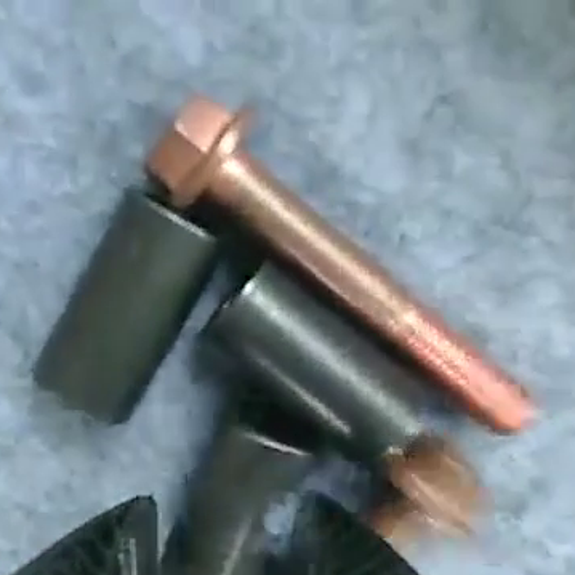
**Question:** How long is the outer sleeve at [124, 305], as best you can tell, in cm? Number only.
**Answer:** 3.4

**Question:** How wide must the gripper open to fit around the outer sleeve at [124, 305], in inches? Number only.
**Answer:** 0.7

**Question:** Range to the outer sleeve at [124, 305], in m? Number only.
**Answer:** 0.110

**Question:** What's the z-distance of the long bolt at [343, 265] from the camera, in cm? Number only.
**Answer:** 11.1

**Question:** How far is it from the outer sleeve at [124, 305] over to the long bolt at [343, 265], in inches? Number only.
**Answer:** 1.3

